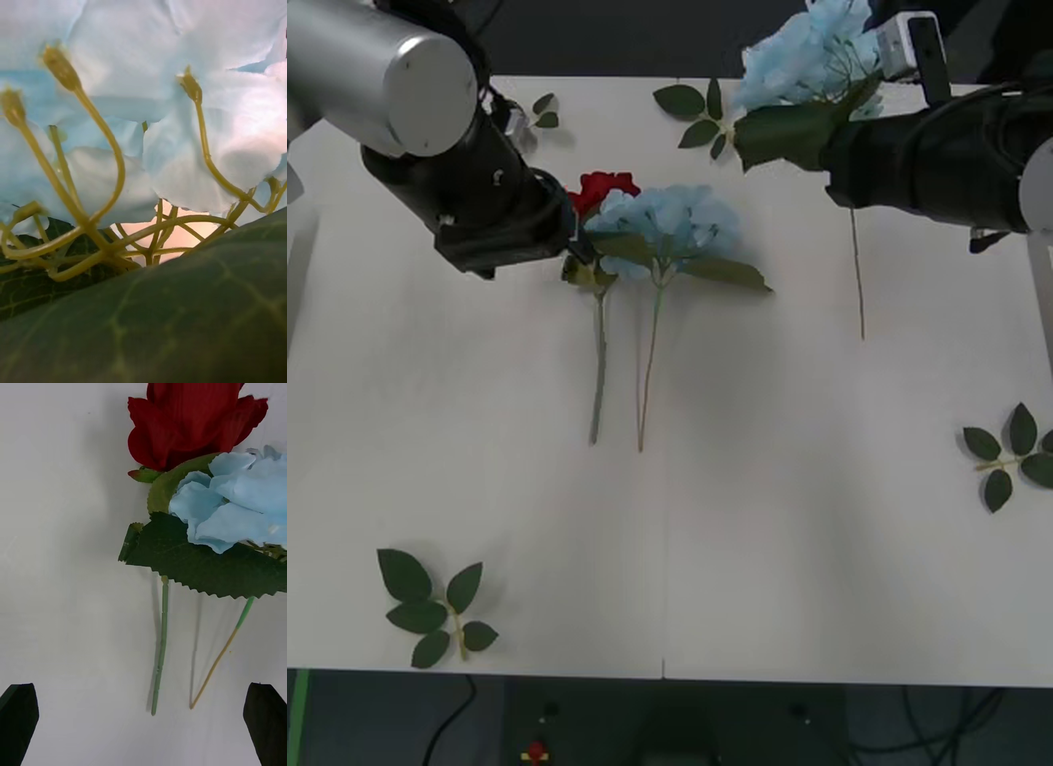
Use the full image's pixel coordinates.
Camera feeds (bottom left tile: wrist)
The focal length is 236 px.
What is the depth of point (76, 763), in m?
0.269
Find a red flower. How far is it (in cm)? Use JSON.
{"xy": [191, 422], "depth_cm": 13.0}
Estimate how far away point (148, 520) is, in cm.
20.1
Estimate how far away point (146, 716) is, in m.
0.271
